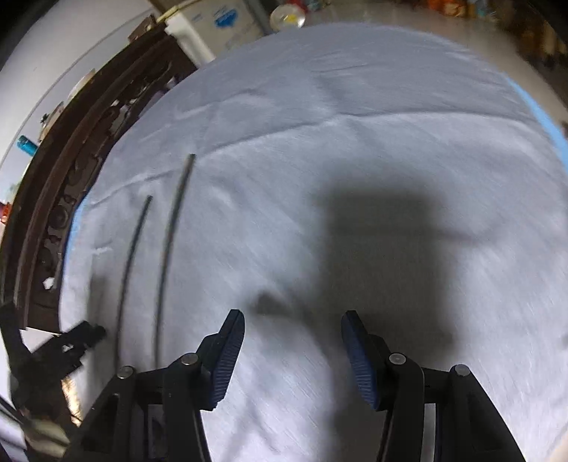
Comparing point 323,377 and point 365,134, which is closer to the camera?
point 323,377

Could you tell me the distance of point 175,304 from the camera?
180mm

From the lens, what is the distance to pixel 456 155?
14.2 centimetres

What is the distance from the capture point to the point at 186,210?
220 mm

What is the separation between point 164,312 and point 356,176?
0.202 metres

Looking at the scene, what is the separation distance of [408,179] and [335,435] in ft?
0.605

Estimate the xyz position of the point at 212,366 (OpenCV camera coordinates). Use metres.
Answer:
(-0.027, 0.049, 0.070)

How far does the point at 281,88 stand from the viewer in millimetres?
258

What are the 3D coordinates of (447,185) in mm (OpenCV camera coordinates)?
(120, -37, 136)

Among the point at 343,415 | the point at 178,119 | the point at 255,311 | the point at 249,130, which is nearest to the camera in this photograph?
the point at 343,415

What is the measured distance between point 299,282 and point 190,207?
0.140 metres

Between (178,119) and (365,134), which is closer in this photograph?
(365,134)

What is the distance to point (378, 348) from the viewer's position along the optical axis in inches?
3.10

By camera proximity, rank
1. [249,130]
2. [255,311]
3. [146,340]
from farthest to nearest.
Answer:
[249,130] > [146,340] > [255,311]

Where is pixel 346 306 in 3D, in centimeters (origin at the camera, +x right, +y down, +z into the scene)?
(3.8, 4.6, 13.2)

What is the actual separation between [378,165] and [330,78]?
0.158m

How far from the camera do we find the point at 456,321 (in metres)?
0.102

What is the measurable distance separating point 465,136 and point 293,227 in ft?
0.583

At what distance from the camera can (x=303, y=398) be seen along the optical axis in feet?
0.380

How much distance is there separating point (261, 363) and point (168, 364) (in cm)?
9.7

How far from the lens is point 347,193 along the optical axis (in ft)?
0.533

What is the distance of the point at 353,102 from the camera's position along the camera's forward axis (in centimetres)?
20.2

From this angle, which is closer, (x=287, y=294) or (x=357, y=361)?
(x=357, y=361)
